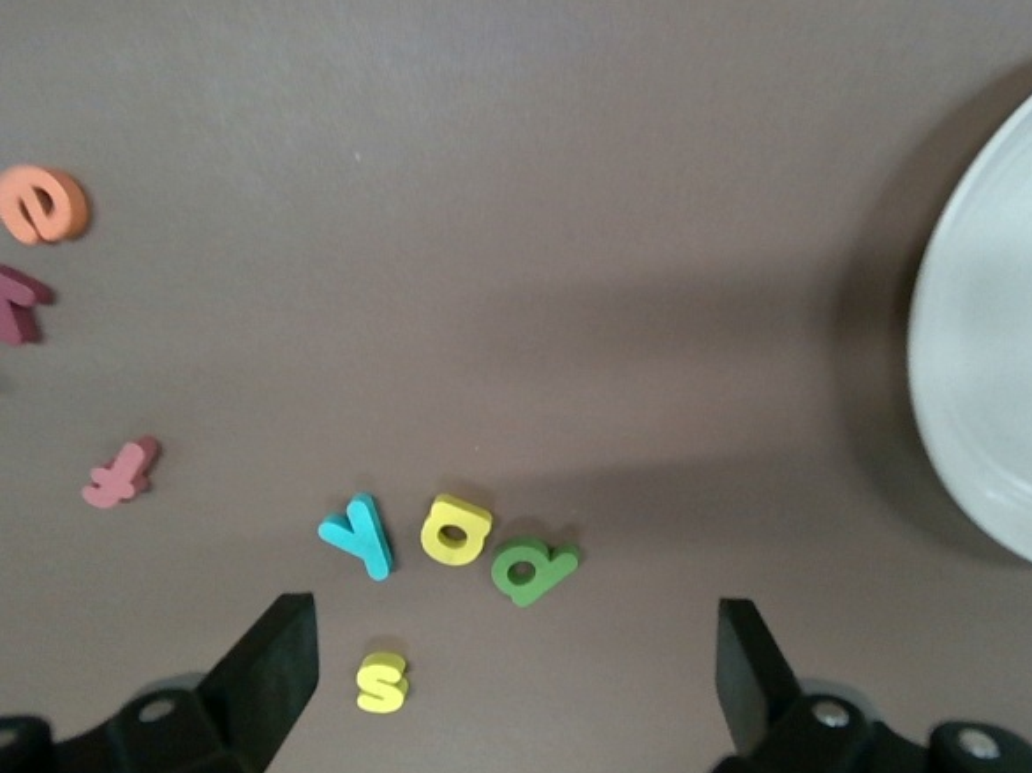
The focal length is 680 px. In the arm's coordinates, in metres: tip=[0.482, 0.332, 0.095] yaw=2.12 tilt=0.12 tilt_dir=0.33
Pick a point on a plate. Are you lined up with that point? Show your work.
Plate: pixel (1018, 300)
Spot straight below the gripper: (544, 457)
Error right in the picture ≈ 0.169 m
Error up in the picture ≈ 0.062 m
Picture right, in the arm's axes = (cos(yaw), sin(yaw)) = (cos(2.12), sin(2.12)) = (-0.522, 0.853)
Picture up, in the arm's axes = (-sin(yaw), cos(yaw)) = (-0.853, -0.522)
Move = error right × picture right + error up × picture up = 0.169 × (-0.522, 0.853) + 0.062 × (-0.853, -0.522) = (-0.141, 0.112) m
New position = tip + move = (0.482, 0.332) + (-0.141, 0.112) = (0.341, 0.444) m
Distance to move = √((-0.141)² + 0.112²) = 0.180 m
Lined up (within 0.02 m)? 0.180 ≥ 0.02, so no
